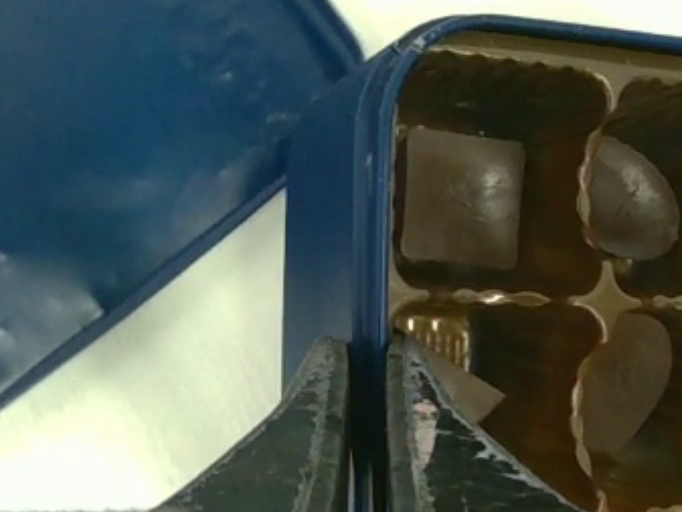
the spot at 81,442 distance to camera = 239 mm
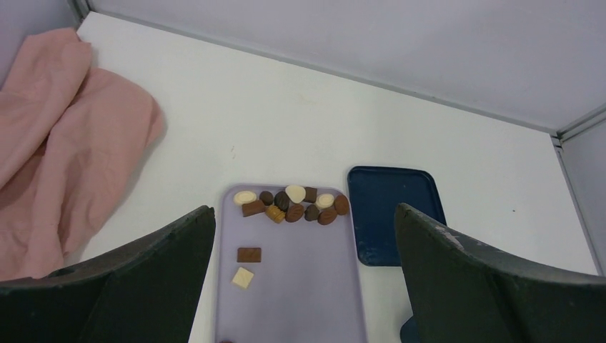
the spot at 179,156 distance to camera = 513 mm
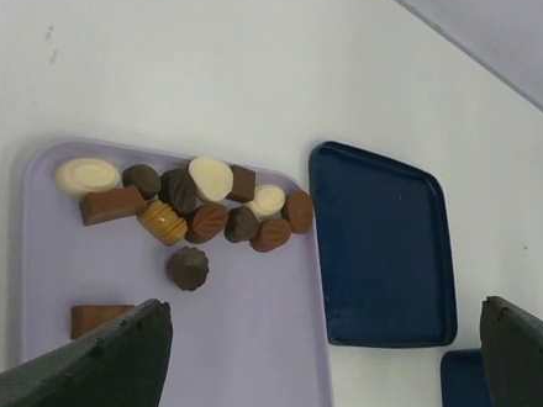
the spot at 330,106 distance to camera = 518 mm
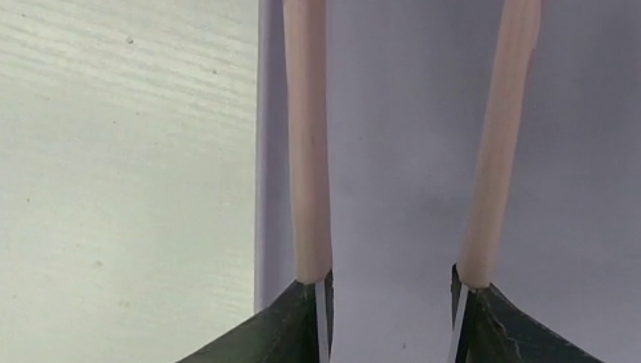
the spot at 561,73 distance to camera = 151 mm
